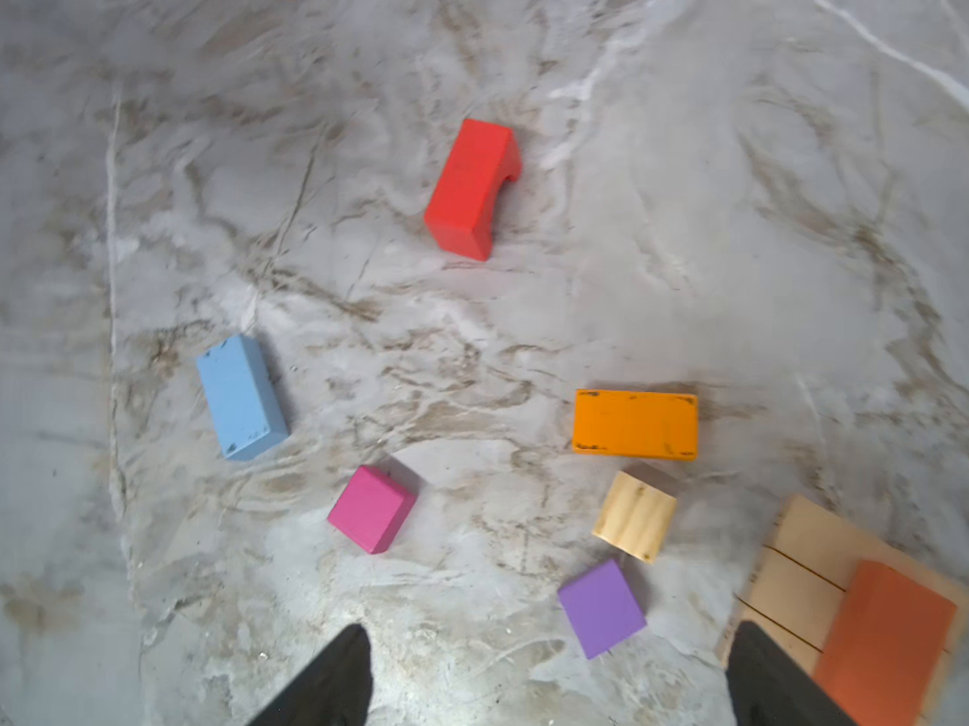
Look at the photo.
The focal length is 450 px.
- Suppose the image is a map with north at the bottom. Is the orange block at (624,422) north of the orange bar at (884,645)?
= no
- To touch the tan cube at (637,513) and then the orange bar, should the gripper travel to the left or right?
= right
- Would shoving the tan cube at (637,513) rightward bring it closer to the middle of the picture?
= no
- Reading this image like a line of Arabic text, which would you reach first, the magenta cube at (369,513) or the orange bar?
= the orange bar
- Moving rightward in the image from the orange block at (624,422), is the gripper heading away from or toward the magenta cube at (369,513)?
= away from
